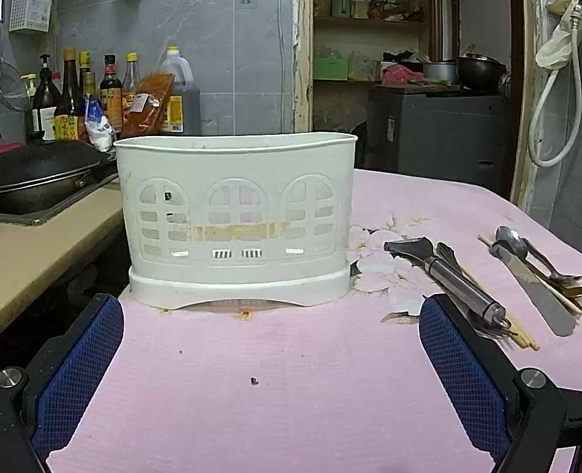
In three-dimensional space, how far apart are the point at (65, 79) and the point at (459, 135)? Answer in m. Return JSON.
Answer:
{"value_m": 1.344}
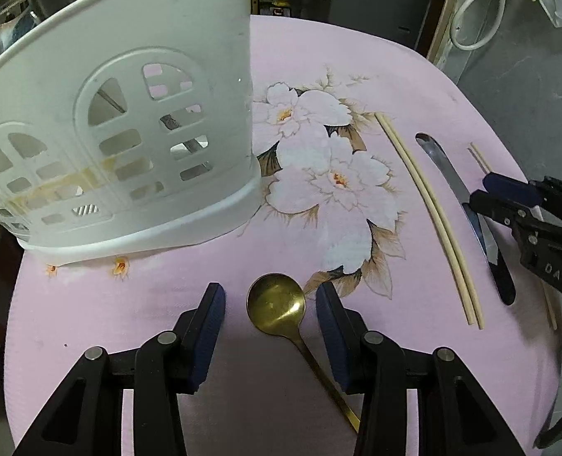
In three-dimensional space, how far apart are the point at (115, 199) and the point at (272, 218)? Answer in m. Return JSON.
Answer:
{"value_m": 0.103}
